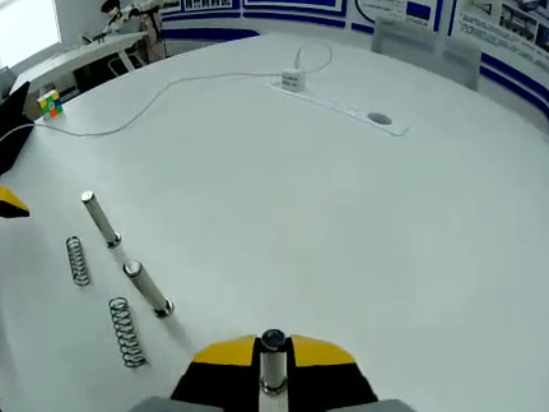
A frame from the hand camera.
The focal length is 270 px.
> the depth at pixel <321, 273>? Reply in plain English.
Approximately 19.8 cm.
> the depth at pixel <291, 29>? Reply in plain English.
Approximately 211.0 cm.
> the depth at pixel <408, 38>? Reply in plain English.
Approximately 73.7 cm.
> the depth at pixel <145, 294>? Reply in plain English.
Approximately 14.7 cm.
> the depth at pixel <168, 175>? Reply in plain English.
Approximately 28.3 cm.
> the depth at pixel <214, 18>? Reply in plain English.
Approximately 256.1 cm.
